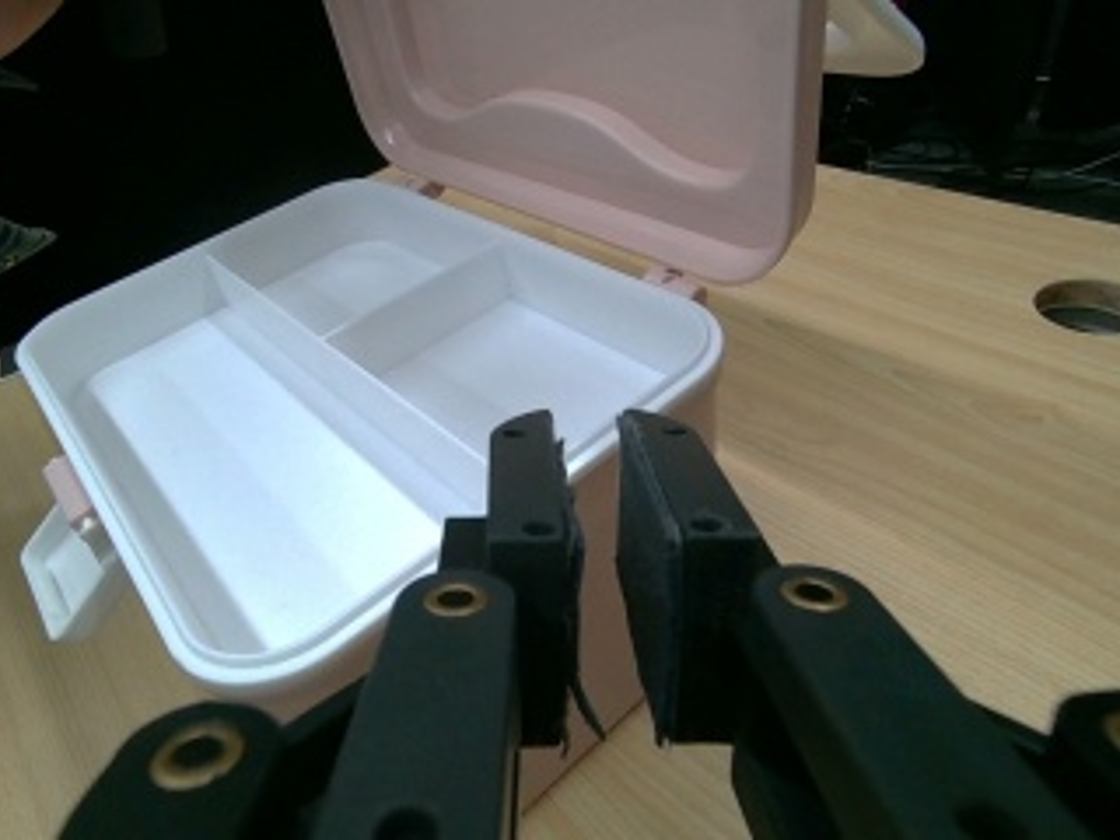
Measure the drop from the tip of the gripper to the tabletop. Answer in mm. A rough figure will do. 174
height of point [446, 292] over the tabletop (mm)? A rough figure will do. 120
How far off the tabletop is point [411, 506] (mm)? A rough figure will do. 105
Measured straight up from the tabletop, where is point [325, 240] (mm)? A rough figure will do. 114
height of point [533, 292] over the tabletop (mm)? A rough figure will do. 113
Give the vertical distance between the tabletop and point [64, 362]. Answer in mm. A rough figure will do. 119
